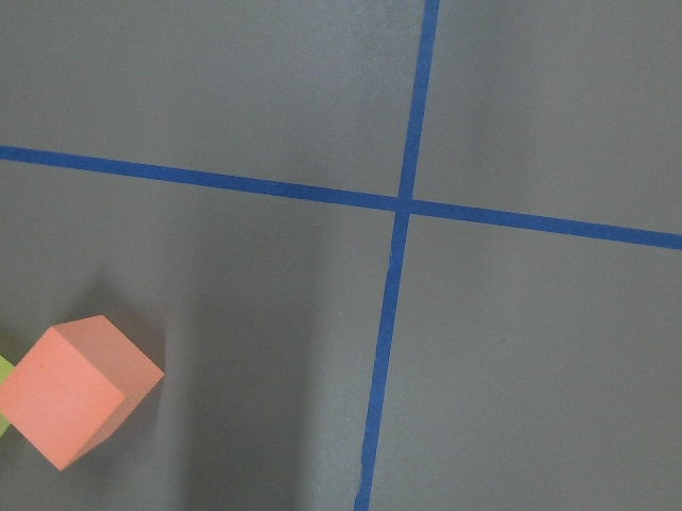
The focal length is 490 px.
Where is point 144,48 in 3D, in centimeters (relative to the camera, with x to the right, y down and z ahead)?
(-14.2, -14.8, 35.3)

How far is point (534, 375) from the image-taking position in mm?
344

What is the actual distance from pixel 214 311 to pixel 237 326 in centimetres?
1.9

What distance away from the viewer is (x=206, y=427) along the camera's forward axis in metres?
0.351

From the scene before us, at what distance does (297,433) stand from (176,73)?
272 mm

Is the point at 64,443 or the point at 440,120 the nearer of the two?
the point at 64,443

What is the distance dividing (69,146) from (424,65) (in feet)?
0.857

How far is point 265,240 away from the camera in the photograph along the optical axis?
0.350 m

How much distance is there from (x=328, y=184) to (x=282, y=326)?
4.17 inches

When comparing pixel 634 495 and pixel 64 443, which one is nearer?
pixel 64 443

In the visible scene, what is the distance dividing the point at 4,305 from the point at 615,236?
0.439 m

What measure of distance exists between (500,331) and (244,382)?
184 mm

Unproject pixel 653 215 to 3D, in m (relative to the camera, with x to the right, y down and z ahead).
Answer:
(0.218, -0.027, 0.342)

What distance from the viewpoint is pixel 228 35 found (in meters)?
0.351

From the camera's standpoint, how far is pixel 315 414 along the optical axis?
34.9cm

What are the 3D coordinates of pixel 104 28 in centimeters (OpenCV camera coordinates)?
(-17.1, -16.3, 35.4)

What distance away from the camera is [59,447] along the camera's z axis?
0.292 m

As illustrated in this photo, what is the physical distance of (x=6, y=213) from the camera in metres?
0.357

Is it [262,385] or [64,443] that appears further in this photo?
[262,385]

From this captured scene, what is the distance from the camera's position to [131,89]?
1.160 feet

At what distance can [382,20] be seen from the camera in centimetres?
34.7
